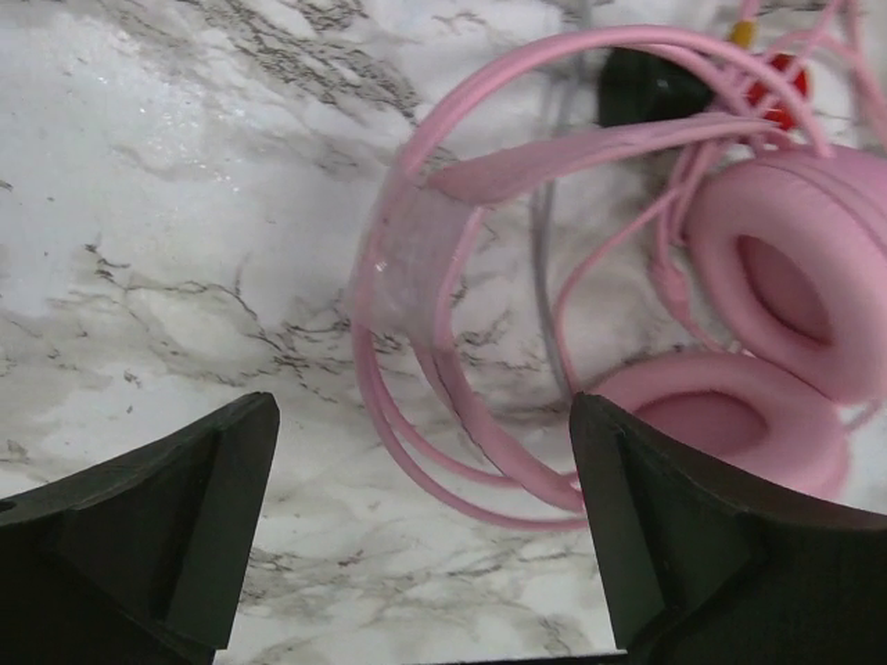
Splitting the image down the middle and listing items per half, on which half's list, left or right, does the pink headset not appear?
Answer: Left.
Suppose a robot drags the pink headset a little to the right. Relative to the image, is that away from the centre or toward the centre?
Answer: Away from the centre.
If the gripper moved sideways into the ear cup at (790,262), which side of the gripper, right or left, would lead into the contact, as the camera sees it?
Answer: Right.
